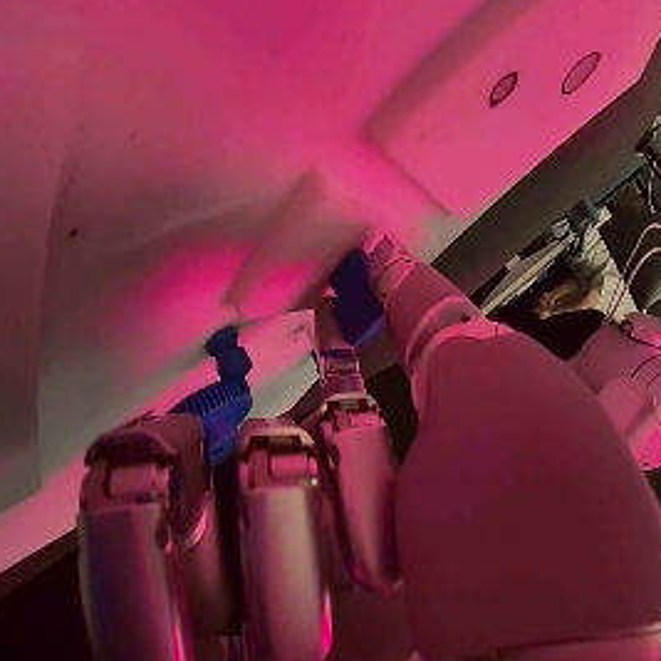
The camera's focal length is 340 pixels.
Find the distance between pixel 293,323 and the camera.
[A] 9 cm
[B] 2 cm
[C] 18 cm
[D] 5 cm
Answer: [C] 18 cm
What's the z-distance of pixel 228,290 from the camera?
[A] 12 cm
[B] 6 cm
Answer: [A] 12 cm
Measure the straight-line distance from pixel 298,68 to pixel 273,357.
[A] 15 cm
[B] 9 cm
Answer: [A] 15 cm
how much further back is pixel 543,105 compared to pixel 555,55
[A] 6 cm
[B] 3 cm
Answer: [B] 3 cm
